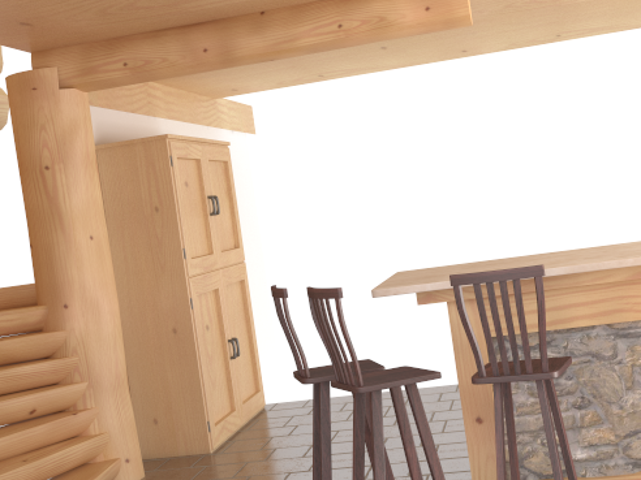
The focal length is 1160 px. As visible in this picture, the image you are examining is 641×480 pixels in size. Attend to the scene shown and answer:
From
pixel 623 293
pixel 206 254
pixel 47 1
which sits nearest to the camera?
pixel 623 293

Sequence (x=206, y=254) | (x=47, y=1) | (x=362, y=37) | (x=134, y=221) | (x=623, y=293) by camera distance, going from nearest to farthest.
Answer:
1. (x=623, y=293)
2. (x=47, y=1)
3. (x=362, y=37)
4. (x=134, y=221)
5. (x=206, y=254)

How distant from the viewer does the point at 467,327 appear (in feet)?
16.7

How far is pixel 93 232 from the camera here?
7961 mm

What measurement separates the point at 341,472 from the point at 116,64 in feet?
10.1

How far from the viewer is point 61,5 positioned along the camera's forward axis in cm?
647

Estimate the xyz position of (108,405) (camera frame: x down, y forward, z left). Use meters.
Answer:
(1.14, 7.90, 1.46)

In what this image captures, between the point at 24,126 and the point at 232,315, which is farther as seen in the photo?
the point at 232,315

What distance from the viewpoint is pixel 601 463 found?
5.73 metres

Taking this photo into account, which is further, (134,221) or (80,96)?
(134,221)

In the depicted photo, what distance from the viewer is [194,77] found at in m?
10.4

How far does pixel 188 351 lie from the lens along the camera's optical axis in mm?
8606

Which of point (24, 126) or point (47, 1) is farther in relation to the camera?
point (24, 126)

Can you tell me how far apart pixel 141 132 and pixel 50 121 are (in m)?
2.06

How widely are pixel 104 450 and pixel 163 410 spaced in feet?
2.93

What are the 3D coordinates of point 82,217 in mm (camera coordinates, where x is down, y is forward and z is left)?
(-152, 7869, 1636)

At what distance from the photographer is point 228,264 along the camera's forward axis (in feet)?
32.0

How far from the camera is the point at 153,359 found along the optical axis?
8.66 meters

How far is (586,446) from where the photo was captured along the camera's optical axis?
576cm

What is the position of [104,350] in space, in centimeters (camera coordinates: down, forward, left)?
(76, 793, 149)

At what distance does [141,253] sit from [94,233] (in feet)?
2.33

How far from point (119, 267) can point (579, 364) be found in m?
4.07

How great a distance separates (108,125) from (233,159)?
154 inches
